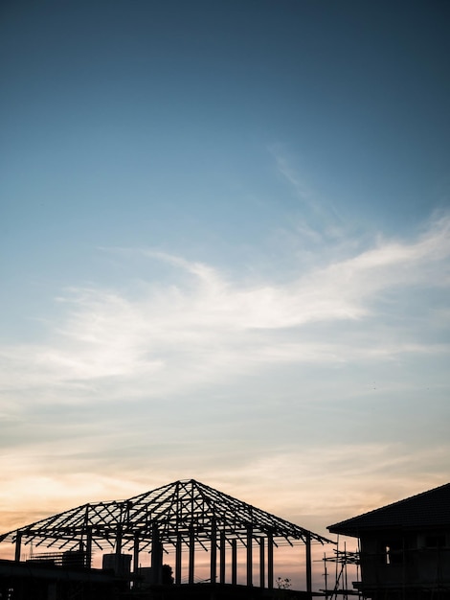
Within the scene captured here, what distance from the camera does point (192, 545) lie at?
48.4 meters

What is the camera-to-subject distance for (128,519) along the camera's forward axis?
4838 centimetres

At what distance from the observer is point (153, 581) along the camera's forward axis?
1848 inches

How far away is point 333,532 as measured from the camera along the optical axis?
39469mm

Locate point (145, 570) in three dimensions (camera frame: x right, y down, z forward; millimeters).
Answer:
(-5047, 17076, 48188)

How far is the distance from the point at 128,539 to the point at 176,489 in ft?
14.6

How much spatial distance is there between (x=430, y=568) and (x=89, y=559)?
21.2m

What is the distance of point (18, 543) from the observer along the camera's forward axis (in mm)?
50219

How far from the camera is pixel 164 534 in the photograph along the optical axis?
160ft

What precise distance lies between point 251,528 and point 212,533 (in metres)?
2.60

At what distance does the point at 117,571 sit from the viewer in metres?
47.1

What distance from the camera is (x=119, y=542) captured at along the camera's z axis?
4856cm

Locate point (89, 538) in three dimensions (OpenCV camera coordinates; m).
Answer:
(-8.70, 15.27, 49.00)

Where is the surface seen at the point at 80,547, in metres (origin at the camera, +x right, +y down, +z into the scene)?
(-9.49, 16.29, 50.25)

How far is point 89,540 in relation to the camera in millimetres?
48875

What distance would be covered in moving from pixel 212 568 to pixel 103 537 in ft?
26.4
